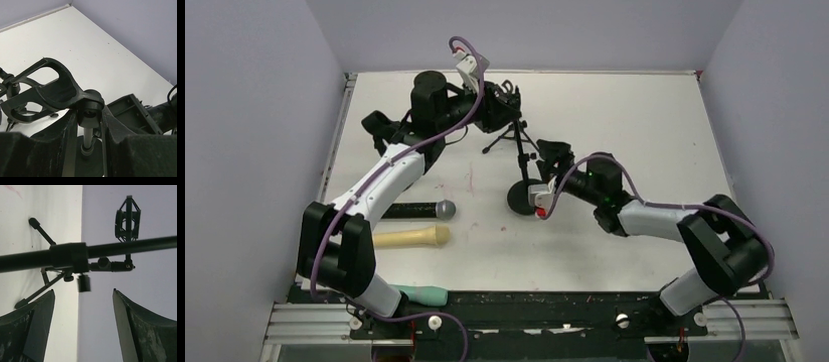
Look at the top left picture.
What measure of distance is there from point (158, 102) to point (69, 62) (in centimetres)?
40.9

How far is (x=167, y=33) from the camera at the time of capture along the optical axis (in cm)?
62.4

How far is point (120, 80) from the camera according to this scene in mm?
590

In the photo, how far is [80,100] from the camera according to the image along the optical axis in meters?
0.116

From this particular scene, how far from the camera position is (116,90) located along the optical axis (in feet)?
1.816

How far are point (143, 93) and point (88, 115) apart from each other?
526mm

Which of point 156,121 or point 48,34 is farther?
point 48,34

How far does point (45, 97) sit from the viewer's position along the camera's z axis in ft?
0.307

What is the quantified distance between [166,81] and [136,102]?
1.831ft

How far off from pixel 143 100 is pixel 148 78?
146 mm

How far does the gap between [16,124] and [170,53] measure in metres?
0.693

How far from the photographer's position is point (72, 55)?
0.567m

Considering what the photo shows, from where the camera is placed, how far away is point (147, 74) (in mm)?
675

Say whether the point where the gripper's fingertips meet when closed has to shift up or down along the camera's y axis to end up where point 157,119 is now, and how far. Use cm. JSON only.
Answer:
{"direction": "down", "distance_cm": 3.8}

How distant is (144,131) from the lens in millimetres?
224

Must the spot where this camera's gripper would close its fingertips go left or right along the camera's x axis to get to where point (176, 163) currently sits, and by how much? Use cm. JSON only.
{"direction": "right", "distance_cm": 1.6}

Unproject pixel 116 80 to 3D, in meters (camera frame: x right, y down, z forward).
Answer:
(0.113, -0.030, 0.579)

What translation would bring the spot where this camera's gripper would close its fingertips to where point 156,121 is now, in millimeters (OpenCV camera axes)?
(123, 41, 110)

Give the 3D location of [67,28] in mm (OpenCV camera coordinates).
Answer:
(-93, -265, 642)

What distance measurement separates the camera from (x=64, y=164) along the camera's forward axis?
74 millimetres

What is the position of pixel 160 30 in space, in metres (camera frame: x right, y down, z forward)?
(0.325, -0.262, 0.631)

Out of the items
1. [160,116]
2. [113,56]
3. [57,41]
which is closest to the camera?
[160,116]

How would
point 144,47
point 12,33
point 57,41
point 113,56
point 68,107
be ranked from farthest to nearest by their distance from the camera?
point 144,47 > point 113,56 > point 57,41 > point 12,33 > point 68,107

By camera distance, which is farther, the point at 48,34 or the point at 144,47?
the point at 144,47

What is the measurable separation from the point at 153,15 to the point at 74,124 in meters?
0.679

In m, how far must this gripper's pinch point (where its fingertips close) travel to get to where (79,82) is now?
0.363

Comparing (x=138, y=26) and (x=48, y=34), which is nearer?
(x=48, y=34)
